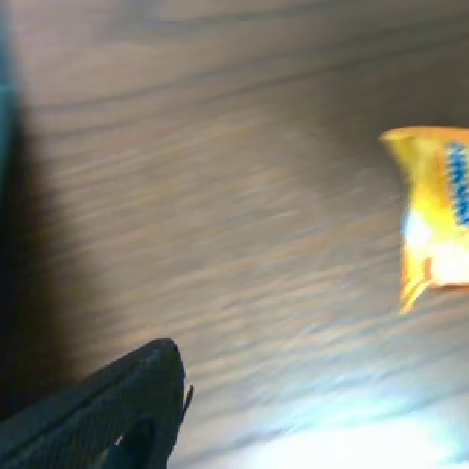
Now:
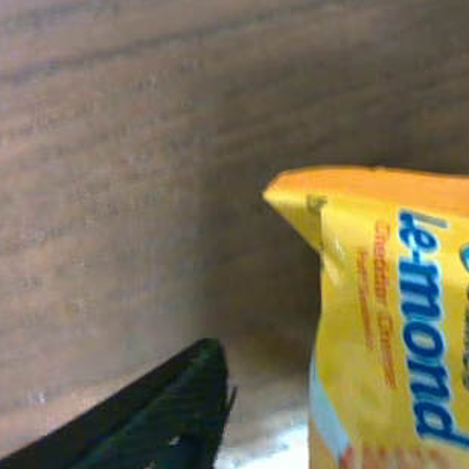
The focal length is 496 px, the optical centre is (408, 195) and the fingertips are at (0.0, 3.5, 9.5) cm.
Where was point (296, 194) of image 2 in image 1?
[399, 135]
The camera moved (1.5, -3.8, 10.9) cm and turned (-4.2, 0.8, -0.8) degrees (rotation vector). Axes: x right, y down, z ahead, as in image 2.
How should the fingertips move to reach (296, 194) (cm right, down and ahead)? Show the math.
Same point in image 1: (399, 135)
Lens distortion: small
With the camera's turn undone = (399, 135) rotated by (4.2, -0.8, 0.8) degrees = (393, 98)
Parallax in x = 393 − 296 = 97 px
Pixels from centre = 393 − 408 = -15 px
Depth = (focal length × move right − pixels from centre × move ahead) ÷ parallax = (496 × 1.5 − (-15) × 10.9) ÷ 97 = (744 − (-163.5)) ÷ 97 = 907.5 ÷ 97 = 9.4 cm
Right of the camera = (x − centre x) × depth ÷ focal length = (296 − 408) × 9.4 ÷ 496 = -2.1 cm
Down from the camera = (y − centre y) × depth ÷ focal length = (194 − 195) × 9.4 ÷ 496 = 0.0 cm
Offset = (right, down, depth) − fingertips = (-2.1, 0.0, 9.4) − (0.0, 3.5, 9.5) = (-2.1, -3.5, -0.1) cm
Would closing now pinch that exact spot? no
